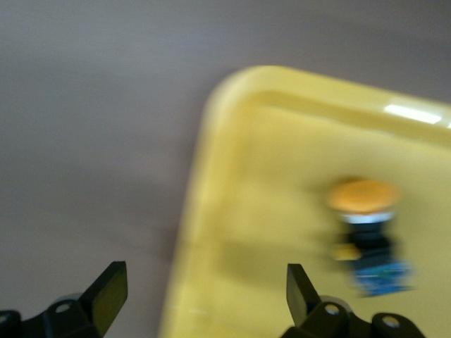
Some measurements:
**Say whether the yellow button at column 347, row 252 is left of the gripper.
A) No
B) Yes**
A

**From the wrist camera, does the yellow tray at column 281, row 176 show up left or right of the gripper?
A) right
B) left**
A

**Up or down in my own frame, to aim at the yellow tray at column 281, row 176?
A) down
B) up**
B

**What's the approach distance from the fingertips to the yellow tray at column 281, row 176?
A) 9.9 centimeters
B) 5.1 centimeters**
B

